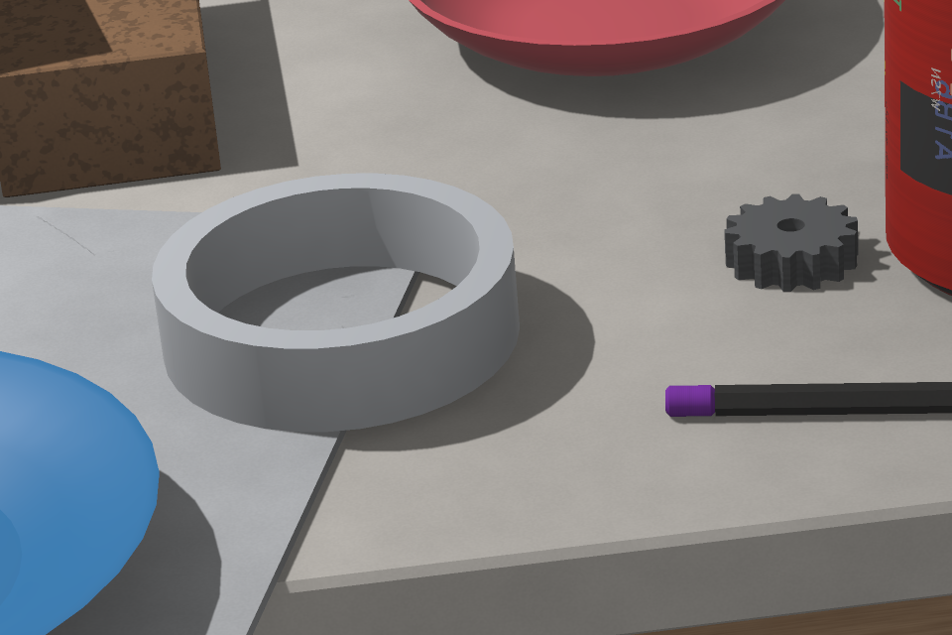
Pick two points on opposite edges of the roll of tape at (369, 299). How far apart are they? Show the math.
Physical size ≈ 9.1 cm
Edges: (158, 318), (515, 286)
Apparent size = √((515 − 158)² + (318 − 286)²) = 358 px
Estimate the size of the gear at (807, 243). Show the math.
Physical size ≈ 3.5 cm
Edges: (725, 243), (857, 243)
Apparent size = 857 − 725 = 132 px
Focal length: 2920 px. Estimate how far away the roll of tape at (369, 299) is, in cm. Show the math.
Distance = focal length × physical size ÷ apparent size = 2920 × 9.1 ÷ 358 = 74.2 cm
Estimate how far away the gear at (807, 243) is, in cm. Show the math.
Distance = focal length × physical size ÷ apparent size = 2920 × 3.5 ÷ 132 = 77.4 cm
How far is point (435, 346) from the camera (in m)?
0.722
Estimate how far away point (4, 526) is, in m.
0.691
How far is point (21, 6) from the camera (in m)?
0.879
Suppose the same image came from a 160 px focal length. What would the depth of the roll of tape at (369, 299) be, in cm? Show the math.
Distance = focal length × physical size ÷ apparent size = 160 × 9.1 ÷ 358 = 4.1 cm
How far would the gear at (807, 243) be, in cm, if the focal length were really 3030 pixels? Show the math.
Distance = focal length × physical size ÷ apparent size = 3030 × 3.5 ÷ 132 = 80.3 cm
